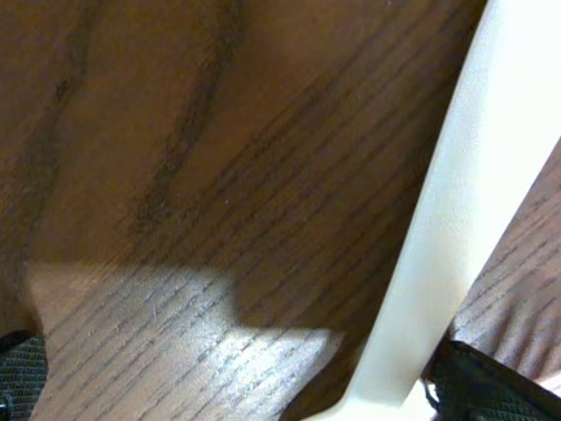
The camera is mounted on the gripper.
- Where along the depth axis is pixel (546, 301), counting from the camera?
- 9.6 cm
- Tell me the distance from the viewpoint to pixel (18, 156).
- 7.8 cm
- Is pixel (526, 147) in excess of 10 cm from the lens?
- Nope
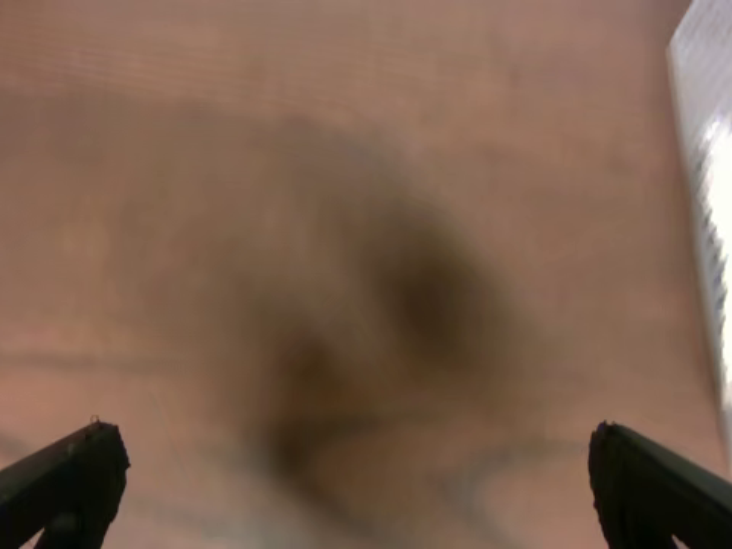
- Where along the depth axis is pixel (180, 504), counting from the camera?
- 23.9 cm
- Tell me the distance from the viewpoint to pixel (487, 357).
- 27.7 cm
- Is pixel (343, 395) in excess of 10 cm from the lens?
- Yep
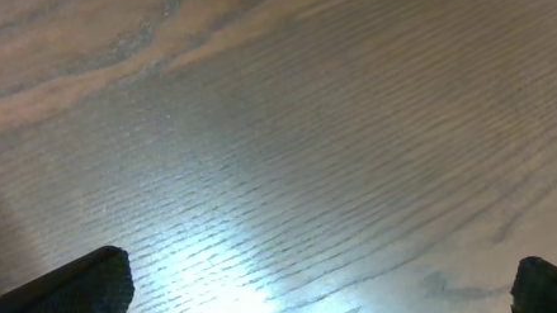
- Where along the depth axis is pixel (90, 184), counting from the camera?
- 23.8 cm
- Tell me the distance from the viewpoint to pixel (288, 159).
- 24.1 cm
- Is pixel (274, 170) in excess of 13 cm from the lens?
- Yep
